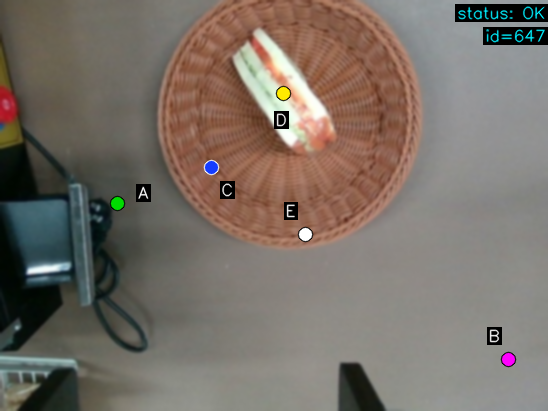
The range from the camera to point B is 0.642m.
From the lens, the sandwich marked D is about 0.450m away.
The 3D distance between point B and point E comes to 0.357m.
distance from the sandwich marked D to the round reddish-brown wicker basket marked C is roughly 0.155m
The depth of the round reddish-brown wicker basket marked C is 0.562m.
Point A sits 0.600m from the camera.
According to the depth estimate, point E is 0.548m from the camera.
